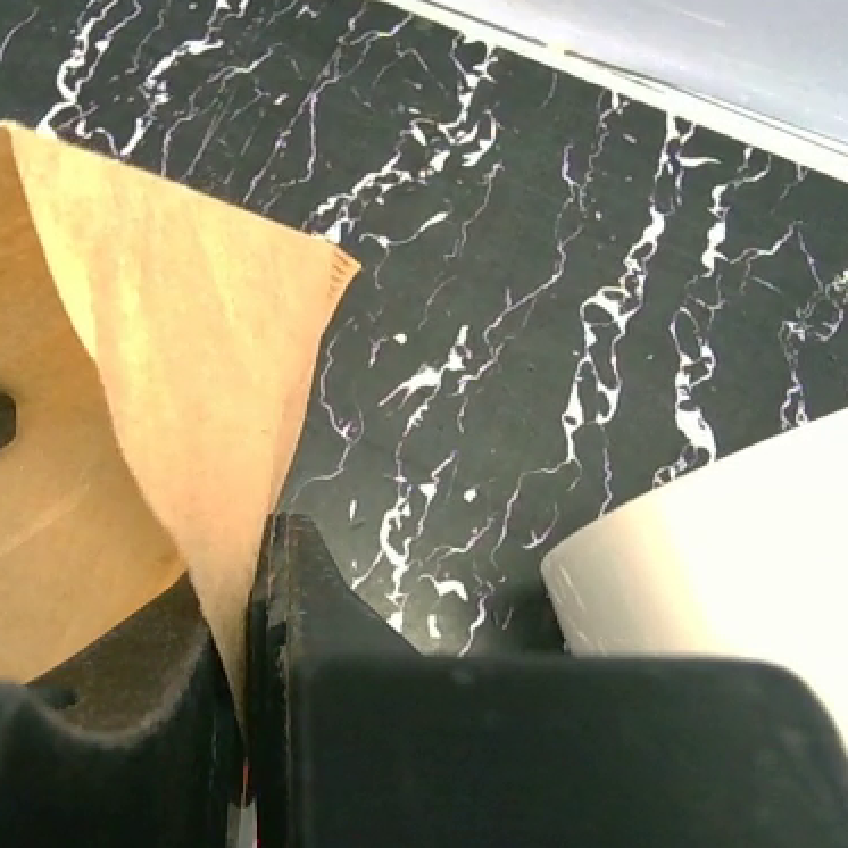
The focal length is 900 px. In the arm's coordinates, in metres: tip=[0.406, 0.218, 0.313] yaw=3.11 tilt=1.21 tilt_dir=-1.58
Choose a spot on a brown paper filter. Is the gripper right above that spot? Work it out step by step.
Brown paper filter: at (148, 317)
Going straight down, the gripper lands at: (260, 529)
Error right in the image ≈ -0.009 m
Error up in the image ≈ 0.015 m
Image right, in the arm's axes = (cos(yaw), sin(yaw)) = (cos(3.11), sin(3.11)) = (-1.000, 0.032)
Image up, in the arm's axes = (-sin(yaw), cos(yaw)) = (-0.032, -1.000)
Move = error right × image right + error up × image up = -0.009 × (-1.000, 0.032) + 0.015 × (-0.032, -1.000) = (0.009, -0.015) m
New position = tip + move = (0.406, 0.218) + (0.009, -0.015) = (0.415, 0.203) m
Distance to move = √(0.009² + (-0.015)²) = 0.017 m
Lined up (within 0.02 m)? 0.017 < 0.02, so yes
